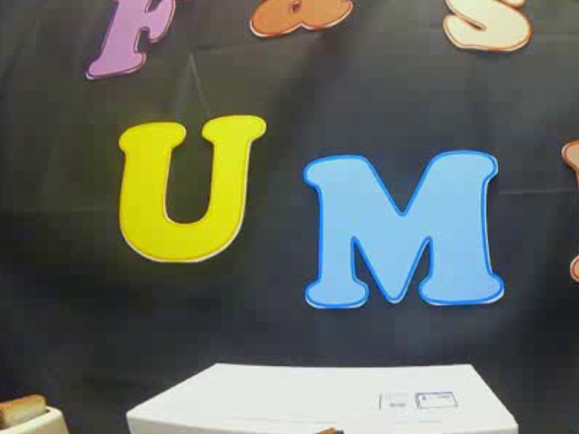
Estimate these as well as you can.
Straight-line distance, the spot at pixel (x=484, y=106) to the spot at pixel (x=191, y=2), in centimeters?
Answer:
74.2
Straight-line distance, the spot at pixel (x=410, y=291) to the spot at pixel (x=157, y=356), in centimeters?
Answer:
49.4
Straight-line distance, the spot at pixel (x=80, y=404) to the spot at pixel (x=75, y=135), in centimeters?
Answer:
63.2
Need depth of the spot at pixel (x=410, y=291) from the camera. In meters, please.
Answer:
0.764
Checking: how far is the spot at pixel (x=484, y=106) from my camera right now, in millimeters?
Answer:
783
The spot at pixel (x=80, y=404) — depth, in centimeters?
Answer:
85.0
